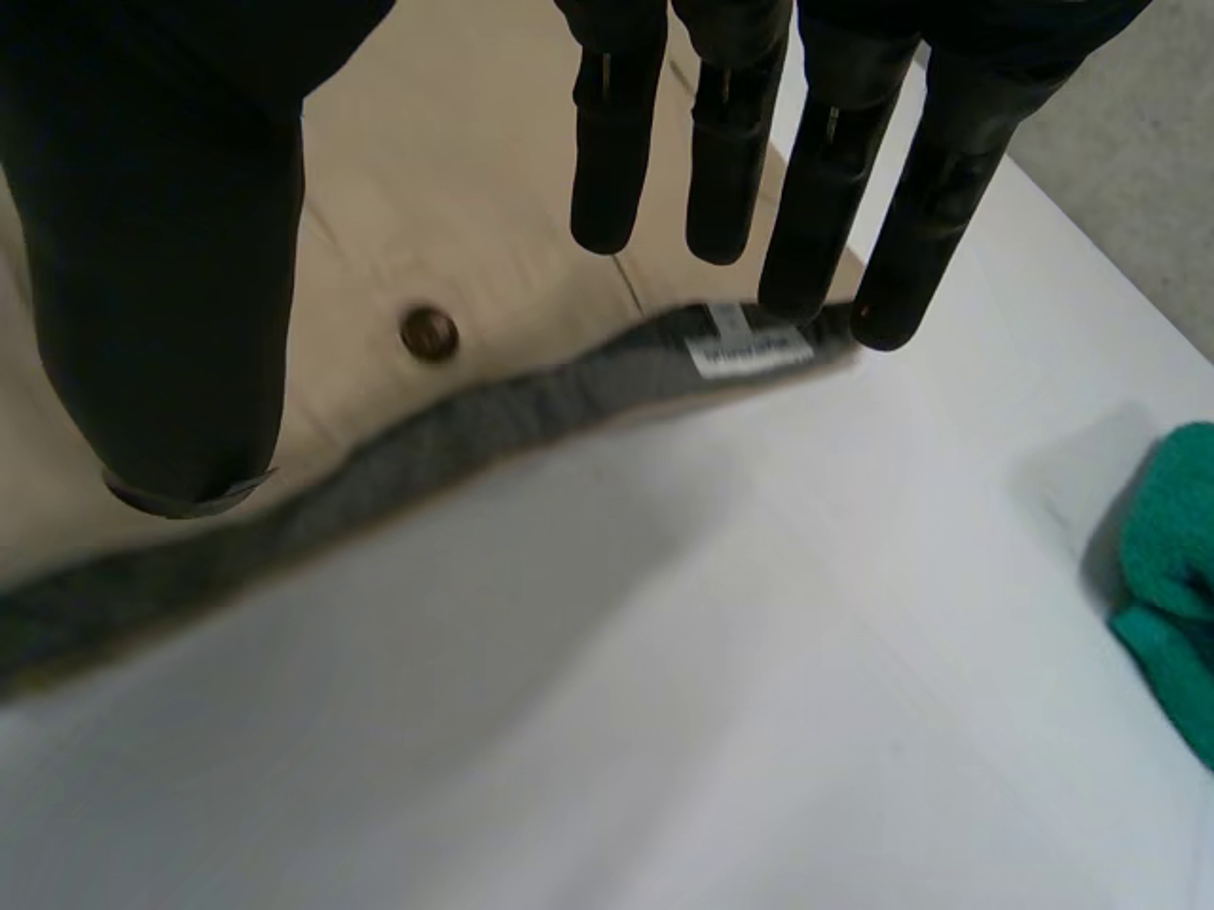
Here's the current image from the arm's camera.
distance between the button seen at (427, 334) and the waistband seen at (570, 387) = 5.0 centimeters
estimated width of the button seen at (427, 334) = 2.2 centimeters
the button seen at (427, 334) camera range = 24.0 centimeters
